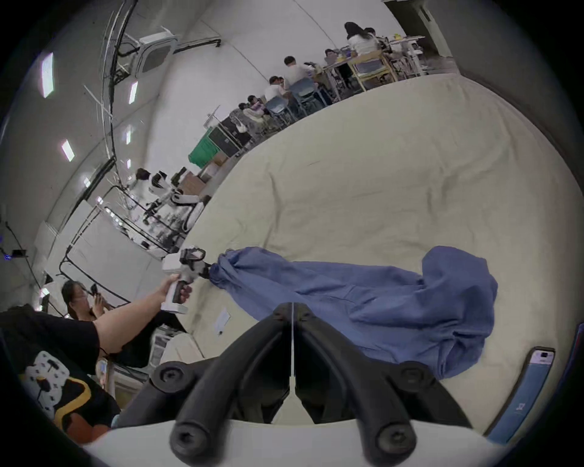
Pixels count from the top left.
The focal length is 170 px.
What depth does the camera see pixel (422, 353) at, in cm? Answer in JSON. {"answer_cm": 14.0}
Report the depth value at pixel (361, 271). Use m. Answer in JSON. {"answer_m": 0.261}
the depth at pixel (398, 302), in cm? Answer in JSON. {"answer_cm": 19.3}
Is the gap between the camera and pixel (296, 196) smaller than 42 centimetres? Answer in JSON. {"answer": false}
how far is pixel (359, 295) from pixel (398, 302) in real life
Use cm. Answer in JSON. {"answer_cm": 6.3}
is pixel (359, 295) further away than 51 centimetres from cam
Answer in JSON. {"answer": false}
